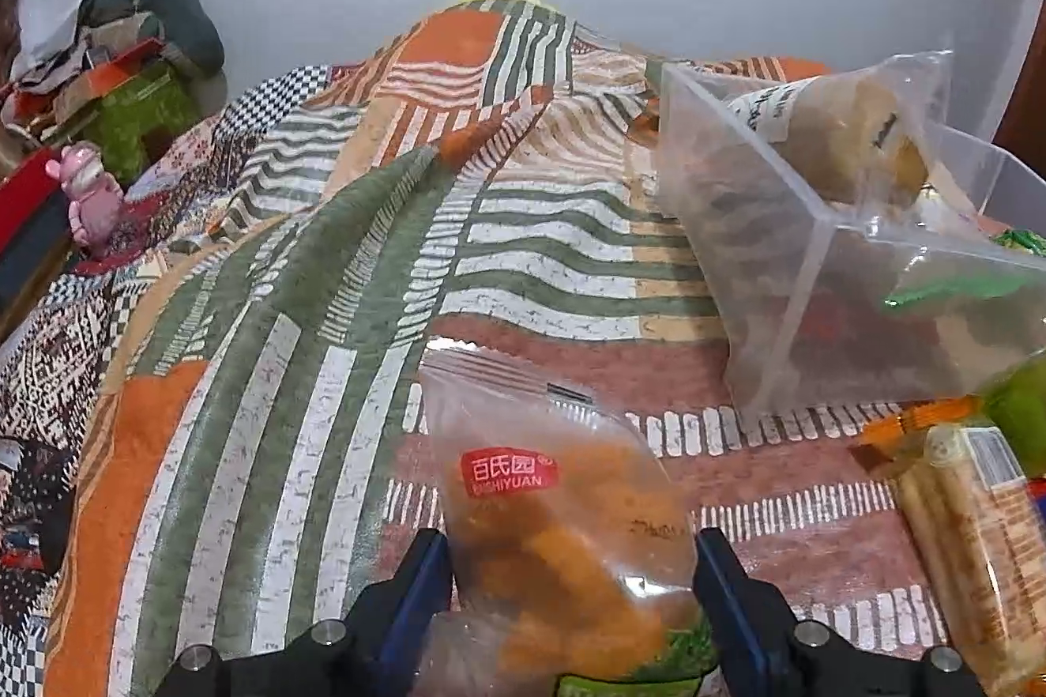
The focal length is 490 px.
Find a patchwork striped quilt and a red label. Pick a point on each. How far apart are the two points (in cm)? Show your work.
Patchwork striped quilt: at (464, 182), depth ≈ 23.2 cm
Red label: at (491, 471), depth ≈ 9.4 cm
Offset across the image ≈ 14.0 cm
Depth offset = 23.2 - 9.4 = 13.8 cm
Distance = √(offset across the image² + depth offset²) = √(14.0² + 13.8²) = 19.7 cm
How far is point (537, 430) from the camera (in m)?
0.102
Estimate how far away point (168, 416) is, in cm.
15.6
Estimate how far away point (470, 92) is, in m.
0.433
